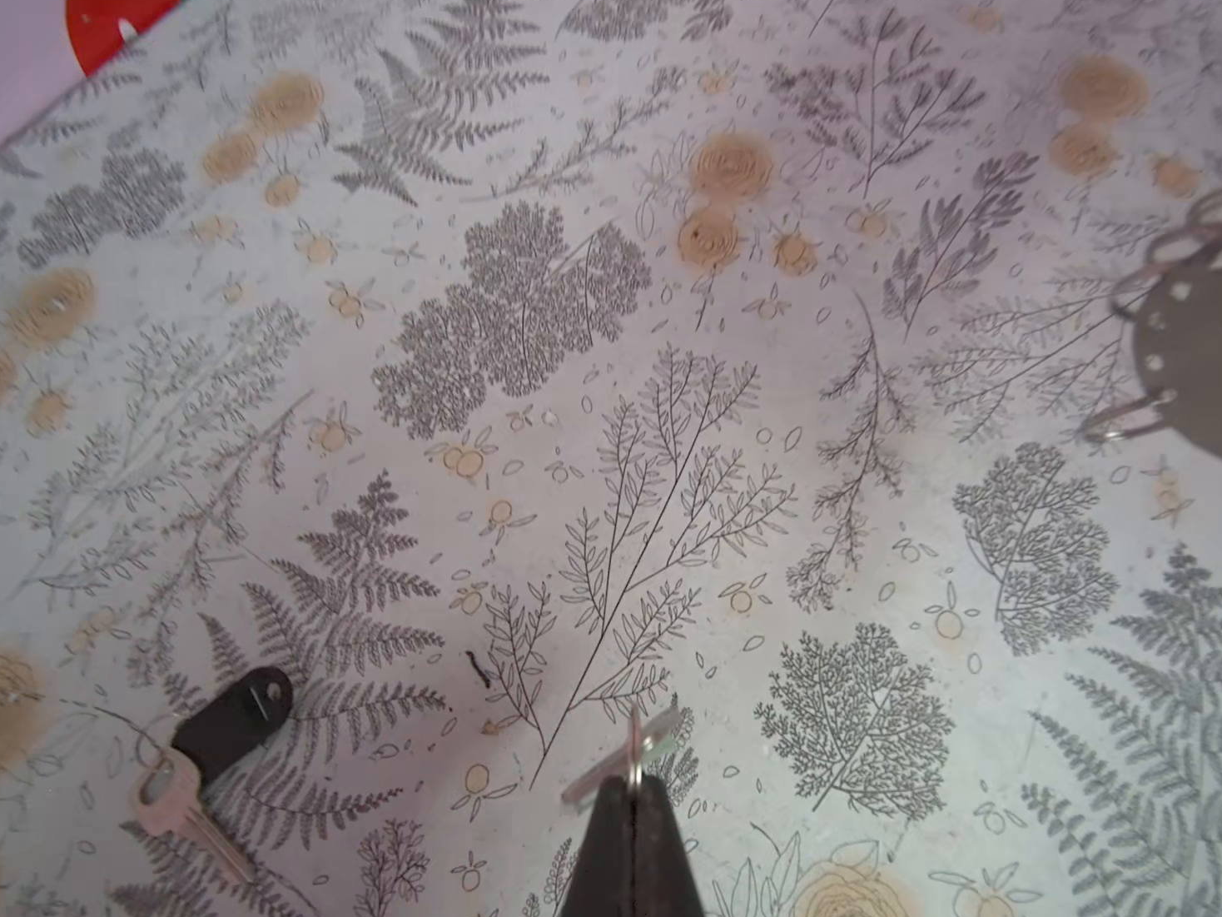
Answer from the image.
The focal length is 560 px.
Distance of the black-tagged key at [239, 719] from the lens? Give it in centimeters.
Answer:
19.5 centimeters
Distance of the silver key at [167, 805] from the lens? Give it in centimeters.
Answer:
19.1 centimeters
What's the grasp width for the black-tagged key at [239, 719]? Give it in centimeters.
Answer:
2.3 centimeters
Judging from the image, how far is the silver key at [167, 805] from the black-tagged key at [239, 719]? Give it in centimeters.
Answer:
3.5 centimeters
